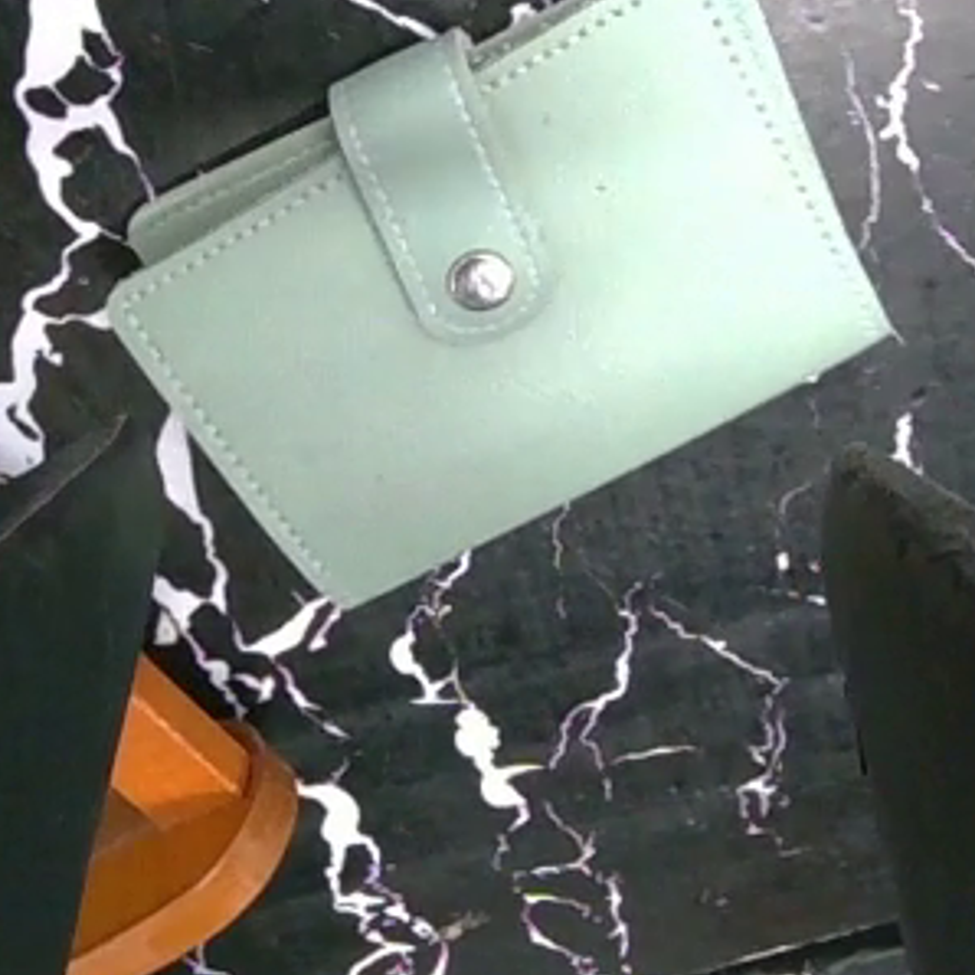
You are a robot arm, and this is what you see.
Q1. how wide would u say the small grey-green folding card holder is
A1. 10.5 cm.

